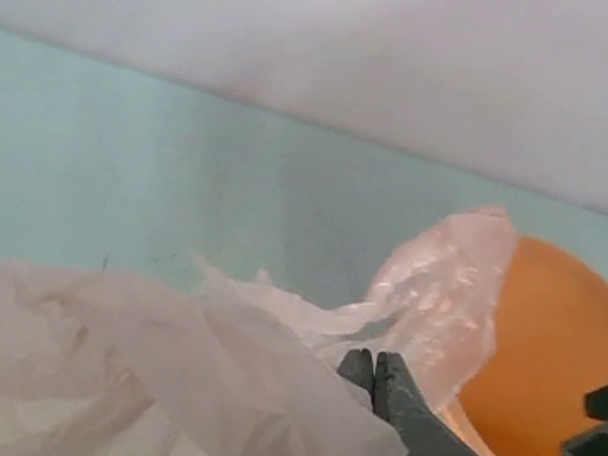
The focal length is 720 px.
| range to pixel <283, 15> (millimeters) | 802 |
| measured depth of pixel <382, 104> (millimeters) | 913 |
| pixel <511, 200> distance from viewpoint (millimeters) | 1028 |
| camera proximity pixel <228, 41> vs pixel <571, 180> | pixel <228, 41> |
